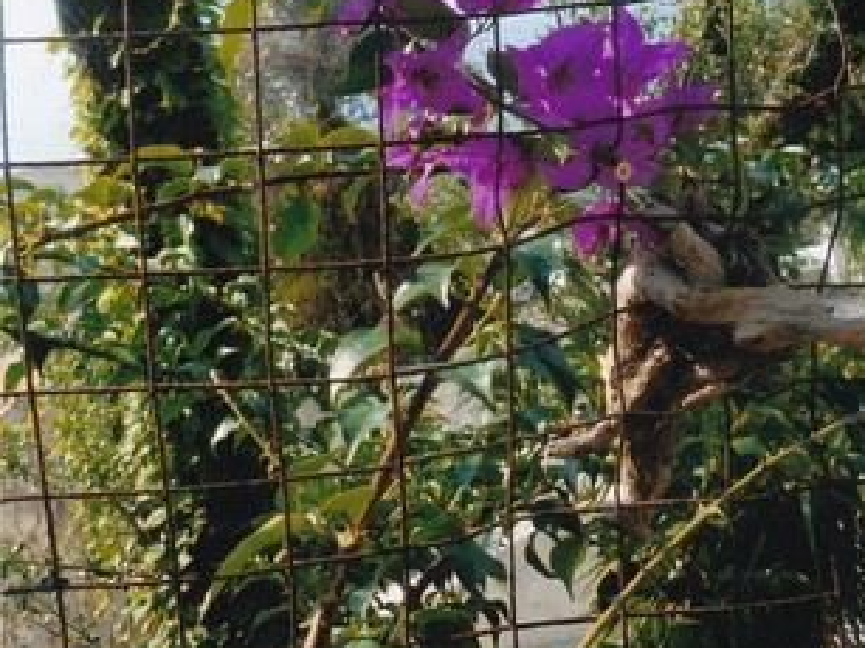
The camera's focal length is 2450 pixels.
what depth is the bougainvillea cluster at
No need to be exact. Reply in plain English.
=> Seen from the camera, the bougainvillea cluster lies at a depth of 106 cm.
